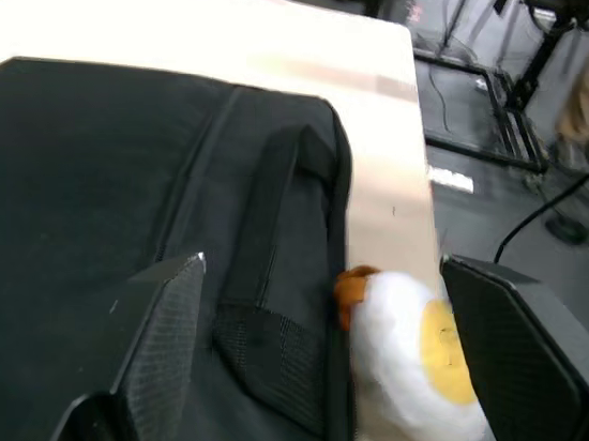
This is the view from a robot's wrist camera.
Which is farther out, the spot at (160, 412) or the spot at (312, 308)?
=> spot at (312, 308)
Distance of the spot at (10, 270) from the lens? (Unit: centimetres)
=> 18.1
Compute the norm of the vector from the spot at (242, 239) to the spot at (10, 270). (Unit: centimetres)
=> 10.4
